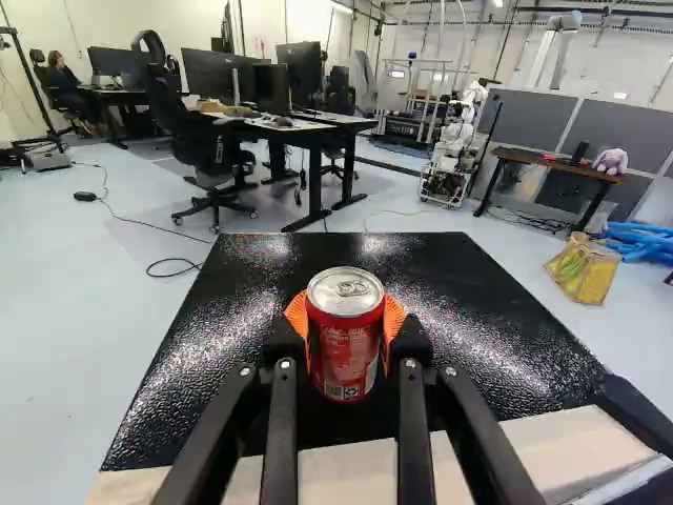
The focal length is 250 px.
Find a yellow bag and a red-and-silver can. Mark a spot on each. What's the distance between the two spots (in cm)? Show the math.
Yellow bag: at (585, 267), depth ~ 159.9 cm
Red-and-silver can: at (344, 295), depth ~ 16.9 cm
Difference in the image plane ~ 155.5 cm
Depth difference = 159.9 - 16.9 = 143.0 cm
Distance = sqrt(difference in the image plane**2 + depth difference**2) = sqrt(155.5**2 + 143.0**2) = 211.3 cm
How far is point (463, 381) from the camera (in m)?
0.117
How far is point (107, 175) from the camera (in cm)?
274.4
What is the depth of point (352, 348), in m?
0.170
